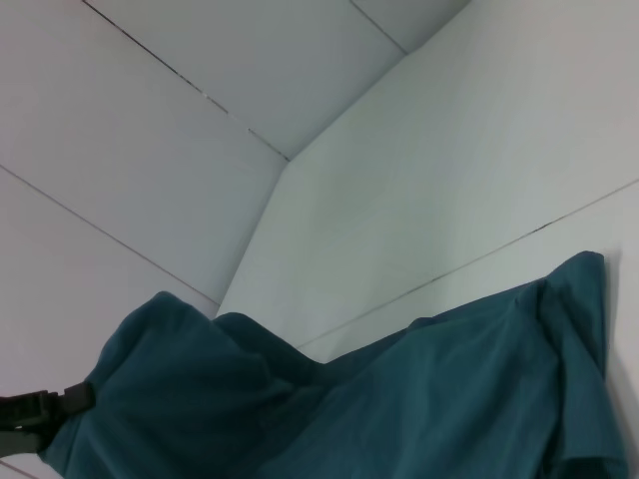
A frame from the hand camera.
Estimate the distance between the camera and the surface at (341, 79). 1153 mm
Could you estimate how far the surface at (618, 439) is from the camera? 296 mm
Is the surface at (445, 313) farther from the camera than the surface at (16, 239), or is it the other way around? The surface at (16, 239)
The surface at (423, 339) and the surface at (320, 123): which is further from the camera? The surface at (320, 123)
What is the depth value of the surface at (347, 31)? 1075 mm
